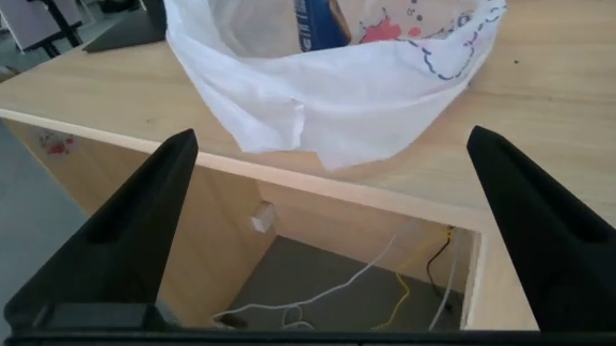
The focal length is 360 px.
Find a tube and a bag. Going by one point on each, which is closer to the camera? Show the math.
Tube: pixel (315, 5), depth ~ 33.1 cm
Bag: pixel (322, 79), depth ~ 26.4 cm
Comparison: 26.4 < 33.1
Closer: bag
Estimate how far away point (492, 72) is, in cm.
32.5
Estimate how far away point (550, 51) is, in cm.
33.2
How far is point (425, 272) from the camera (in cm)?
108.2
